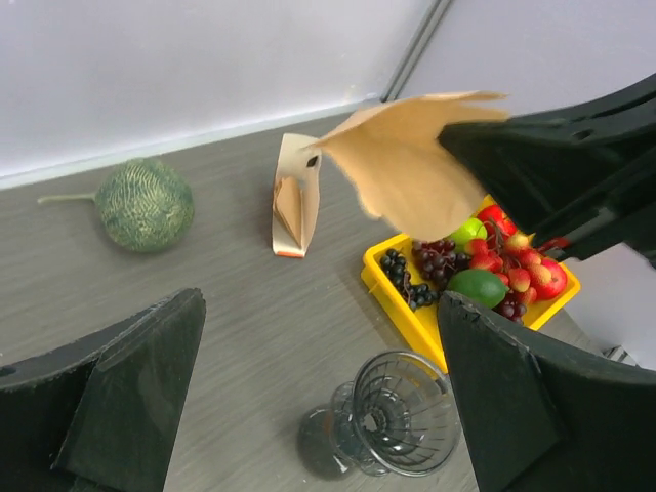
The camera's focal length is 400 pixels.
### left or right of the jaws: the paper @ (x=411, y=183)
Right.

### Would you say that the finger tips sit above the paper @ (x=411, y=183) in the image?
No.

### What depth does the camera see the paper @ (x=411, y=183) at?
Approx. 25 centimeters.

